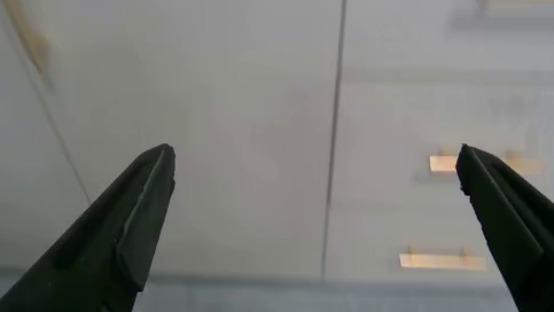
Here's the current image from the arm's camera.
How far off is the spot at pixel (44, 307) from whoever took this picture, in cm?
~7.0 centimeters.

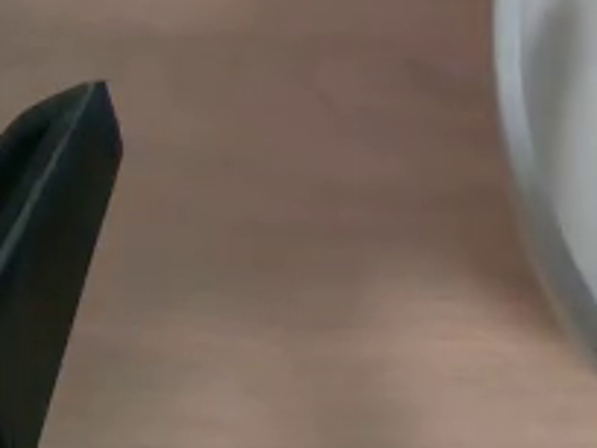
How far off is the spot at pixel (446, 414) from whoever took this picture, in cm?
~15.2 centimeters.

